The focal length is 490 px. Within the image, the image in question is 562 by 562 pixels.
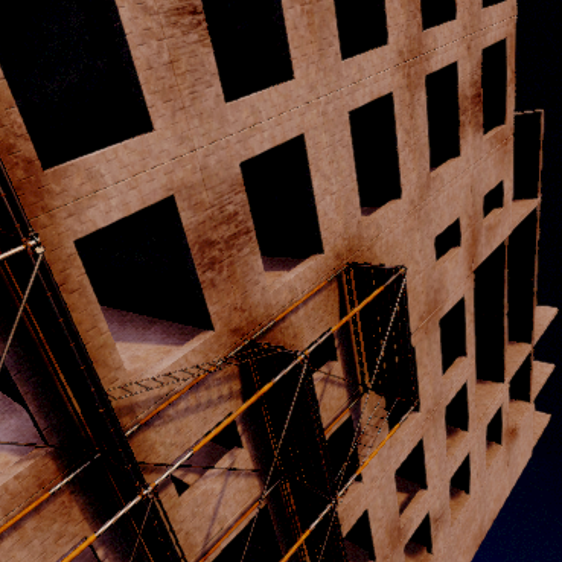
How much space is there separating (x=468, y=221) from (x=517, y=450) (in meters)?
16.7

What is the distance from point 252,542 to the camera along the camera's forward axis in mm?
14830

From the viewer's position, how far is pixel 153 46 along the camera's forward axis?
27.5 ft

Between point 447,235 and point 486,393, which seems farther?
point 486,393

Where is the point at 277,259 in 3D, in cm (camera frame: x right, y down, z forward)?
(-18, -53, 1430)

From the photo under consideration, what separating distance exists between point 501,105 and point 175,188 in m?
16.1

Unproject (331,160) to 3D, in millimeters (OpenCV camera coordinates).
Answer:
(1081, -2794, 12573)

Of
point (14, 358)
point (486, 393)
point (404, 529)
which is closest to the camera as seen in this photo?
point (14, 358)

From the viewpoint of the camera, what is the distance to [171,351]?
10478mm

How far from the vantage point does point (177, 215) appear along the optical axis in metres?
9.13

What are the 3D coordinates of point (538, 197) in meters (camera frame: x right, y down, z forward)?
(11.64, -3.62, 25.79)

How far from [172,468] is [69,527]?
2.51 metres

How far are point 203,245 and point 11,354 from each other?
13.7ft

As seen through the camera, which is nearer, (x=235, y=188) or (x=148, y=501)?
(x=148, y=501)

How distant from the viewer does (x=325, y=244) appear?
12741 millimetres

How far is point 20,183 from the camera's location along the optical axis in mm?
6749

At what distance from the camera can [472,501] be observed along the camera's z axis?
2460 cm

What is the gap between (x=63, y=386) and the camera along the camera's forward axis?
716cm

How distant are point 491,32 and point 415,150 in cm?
604

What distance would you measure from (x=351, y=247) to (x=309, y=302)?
2127 mm

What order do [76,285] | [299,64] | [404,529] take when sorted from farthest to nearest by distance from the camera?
[404,529]
[299,64]
[76,285]

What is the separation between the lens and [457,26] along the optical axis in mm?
16829

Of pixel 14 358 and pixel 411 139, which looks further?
pixel 411 139
